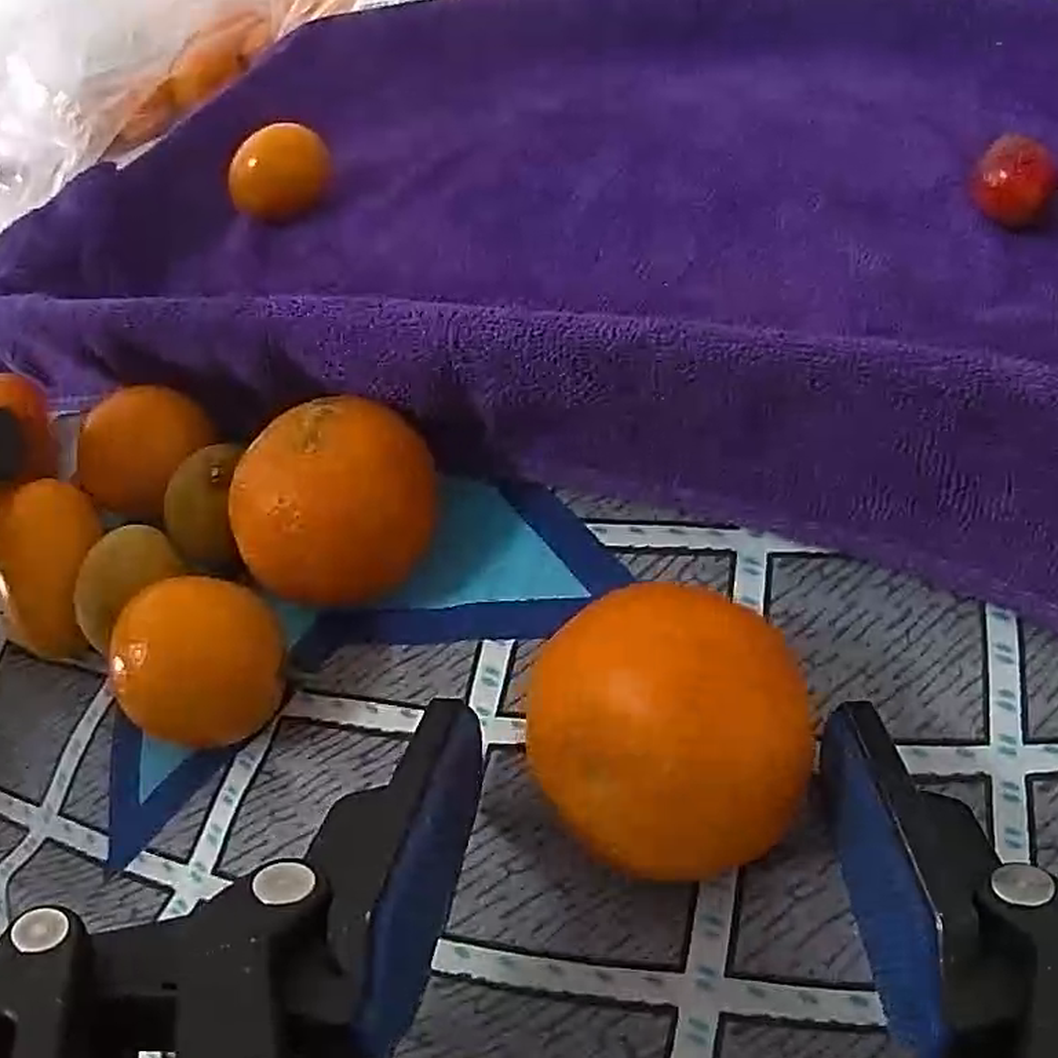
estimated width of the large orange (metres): 0.038
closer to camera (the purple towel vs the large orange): large orange
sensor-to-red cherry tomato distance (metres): 0.180
